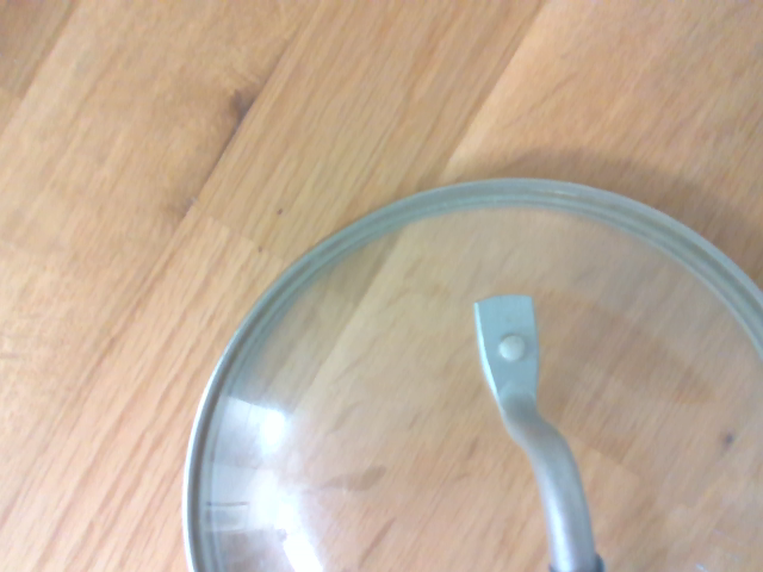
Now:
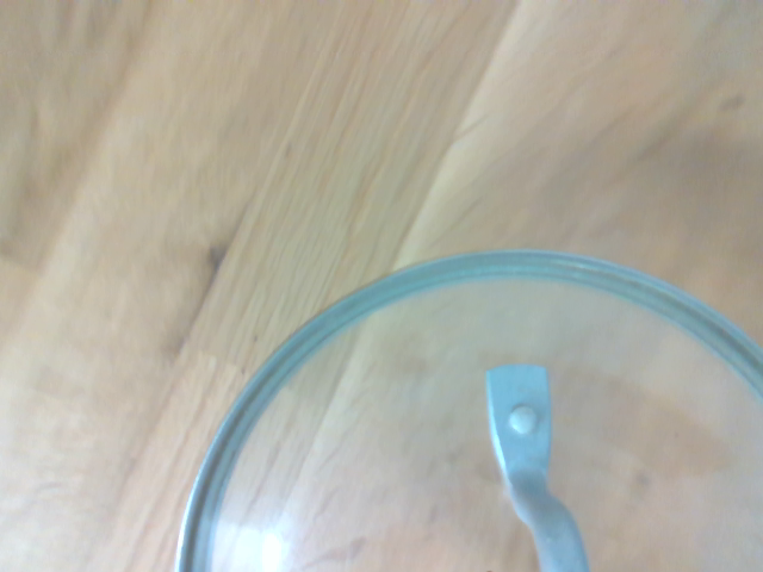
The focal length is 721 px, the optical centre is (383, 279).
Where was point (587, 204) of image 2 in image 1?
[704, 99]
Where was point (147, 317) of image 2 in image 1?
[148, 167]
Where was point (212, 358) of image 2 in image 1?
[224, 228]
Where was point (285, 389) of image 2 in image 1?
[308, 277]
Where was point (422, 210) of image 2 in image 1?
[502, 80]
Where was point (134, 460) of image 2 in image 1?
[114, 339]
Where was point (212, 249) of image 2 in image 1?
[238, 94]
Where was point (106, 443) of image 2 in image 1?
[82, 314]
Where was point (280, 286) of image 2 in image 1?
[317, 151]
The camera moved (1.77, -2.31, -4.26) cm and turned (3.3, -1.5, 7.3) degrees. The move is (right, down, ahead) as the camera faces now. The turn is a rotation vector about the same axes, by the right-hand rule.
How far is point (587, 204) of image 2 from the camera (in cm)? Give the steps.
Same point in image 1: (704, 99)
Lens distortion: small
Corrected for the turn = (704, 99) rotated by (-3.3, 1.5, -7.3) degrees = (699, 100)
Parallax in x = 699 − 587 = 112 px
Pixels from centre = 699 − 383 = 316 px
Depth = (focal length × move right − pixels from centre × move ahead) / parallax = (721 × 1.77 − 316 × (-4.26)) / 112 = (1276.17 − (-1346.16)) / 112 = 2622.33 / 112 = 23.4 cm
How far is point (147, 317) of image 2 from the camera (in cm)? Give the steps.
Same point in image 1: (148, 167)
Lens distortion: small
Corrected for the turn = (148, 167) rotated by (-3.3, 1.5, -7.3) degrees = (161, 239)
Parallax in y = 239 − 317 = -78 px
Pixels from centre = 239 − 279 = -40 px
Depth = (focal length × move down − pixels from centre × move ahead) / parallax = (721 × (-2.31) − (-40) × (-4.26)) / (-78) = (-1665.51 − 170.4) / (-78) = -1835.91 / (-78) = 23.5 cm
